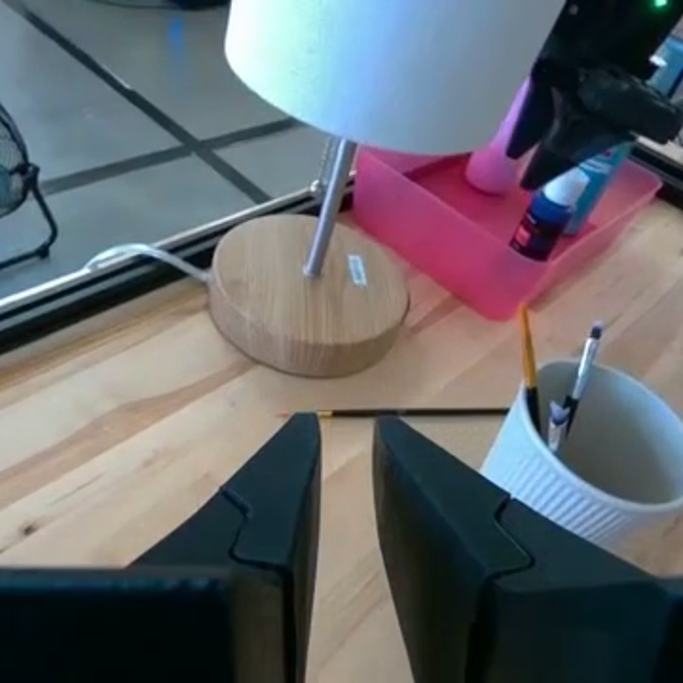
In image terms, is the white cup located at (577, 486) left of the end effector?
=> No
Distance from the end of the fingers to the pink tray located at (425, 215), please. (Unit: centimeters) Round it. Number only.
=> 41
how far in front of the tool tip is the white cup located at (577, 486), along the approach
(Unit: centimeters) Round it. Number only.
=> 12
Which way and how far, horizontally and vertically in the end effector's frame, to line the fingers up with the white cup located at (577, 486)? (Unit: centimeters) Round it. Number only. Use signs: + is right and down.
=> 10, 8
